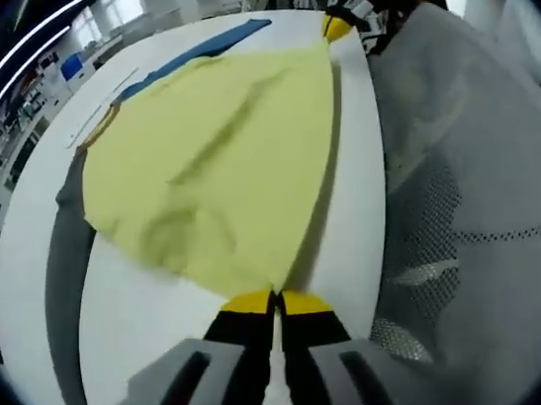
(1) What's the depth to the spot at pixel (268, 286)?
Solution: about 12.9 centimeters
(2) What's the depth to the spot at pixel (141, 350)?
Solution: about 12.0 centimeters
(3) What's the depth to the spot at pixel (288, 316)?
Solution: about 8.7 centimeters
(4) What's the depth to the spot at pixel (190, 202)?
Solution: about 16.7 centimeters
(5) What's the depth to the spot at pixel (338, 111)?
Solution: about 21.3 centimeters
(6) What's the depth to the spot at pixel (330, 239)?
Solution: about 15.1 centimeters
